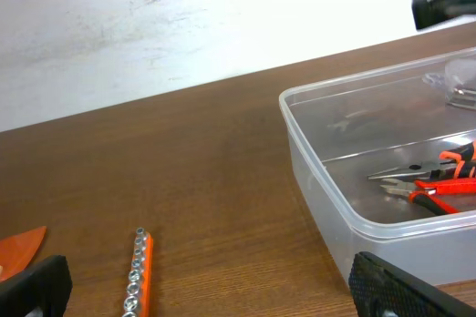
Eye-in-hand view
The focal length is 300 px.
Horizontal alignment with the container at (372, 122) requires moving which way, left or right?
For the container at (372, 122), it's right.

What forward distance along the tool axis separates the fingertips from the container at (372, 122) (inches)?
It's 9.4 inches.

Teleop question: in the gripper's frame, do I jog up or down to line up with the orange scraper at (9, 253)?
The gripper should go down.

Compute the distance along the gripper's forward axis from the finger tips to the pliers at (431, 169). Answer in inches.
About 7.5 inches along the axis.

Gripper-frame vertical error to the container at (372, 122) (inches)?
Move 1.1 inches down.

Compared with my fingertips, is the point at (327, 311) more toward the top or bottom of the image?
The point at (327, 311) is closer to the bottom edge than the fingertips.

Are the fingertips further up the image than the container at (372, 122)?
No.

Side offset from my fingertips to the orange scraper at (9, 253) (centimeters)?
Probably 23.1 centimeters left.

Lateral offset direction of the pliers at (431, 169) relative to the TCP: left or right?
The answer is right.

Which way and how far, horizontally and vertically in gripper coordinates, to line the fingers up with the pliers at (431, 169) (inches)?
The gripper should go 8.7 inches right and 2.4 inches down.

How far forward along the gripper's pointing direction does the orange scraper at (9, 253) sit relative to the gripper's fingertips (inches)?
That'd be 7.3 inches.

